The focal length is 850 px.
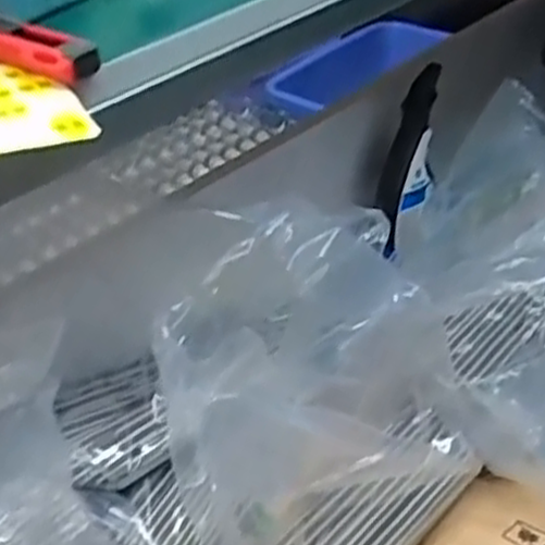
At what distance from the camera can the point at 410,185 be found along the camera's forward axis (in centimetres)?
103.2

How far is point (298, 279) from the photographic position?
2.161 ft

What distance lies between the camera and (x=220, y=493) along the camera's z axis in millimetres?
607

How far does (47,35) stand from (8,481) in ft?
1.040

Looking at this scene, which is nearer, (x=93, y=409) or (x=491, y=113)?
(x=93, y=409)

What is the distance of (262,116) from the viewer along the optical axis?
3.855ft

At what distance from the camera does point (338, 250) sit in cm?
65.4

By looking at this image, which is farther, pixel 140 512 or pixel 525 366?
pixel 525 366

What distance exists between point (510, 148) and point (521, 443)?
398mm

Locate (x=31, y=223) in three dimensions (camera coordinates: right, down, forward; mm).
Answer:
(-261, -52, 923)

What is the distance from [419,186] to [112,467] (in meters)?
0.538

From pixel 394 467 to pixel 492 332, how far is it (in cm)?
23.0

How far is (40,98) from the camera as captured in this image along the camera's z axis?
0.440m

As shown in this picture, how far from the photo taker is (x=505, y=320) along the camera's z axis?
84.1cm

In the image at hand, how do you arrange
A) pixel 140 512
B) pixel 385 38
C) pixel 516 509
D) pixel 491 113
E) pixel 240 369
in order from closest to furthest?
1. pixel 240 369
2. pixel 140 512
3. pixel 516 509
4. pixel 491 113
5. pixel 385 38

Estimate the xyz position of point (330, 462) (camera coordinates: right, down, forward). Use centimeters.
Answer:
(4.3, 14.1, 62.4)

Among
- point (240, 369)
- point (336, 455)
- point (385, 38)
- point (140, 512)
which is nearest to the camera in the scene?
point (240, 369)

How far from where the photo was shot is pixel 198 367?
0.537 metres

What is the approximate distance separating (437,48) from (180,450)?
1.204 meters

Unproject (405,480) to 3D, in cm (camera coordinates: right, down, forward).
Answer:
(10.7, 16.8, 67.9)

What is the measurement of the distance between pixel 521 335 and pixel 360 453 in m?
0.282

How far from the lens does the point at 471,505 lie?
0.764 meters

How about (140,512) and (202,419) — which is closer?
(202,419)
